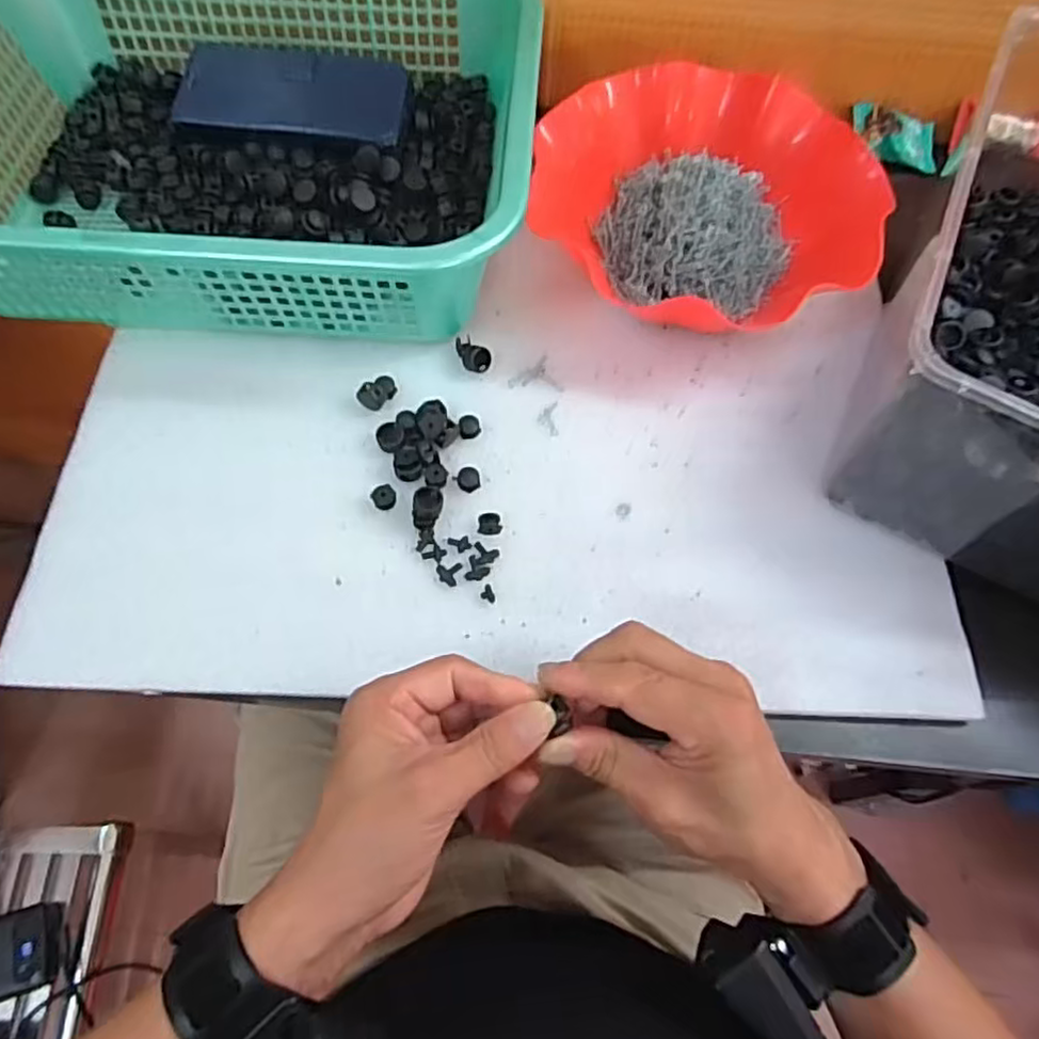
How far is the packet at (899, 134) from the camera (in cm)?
57.1
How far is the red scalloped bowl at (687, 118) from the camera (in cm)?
49.4
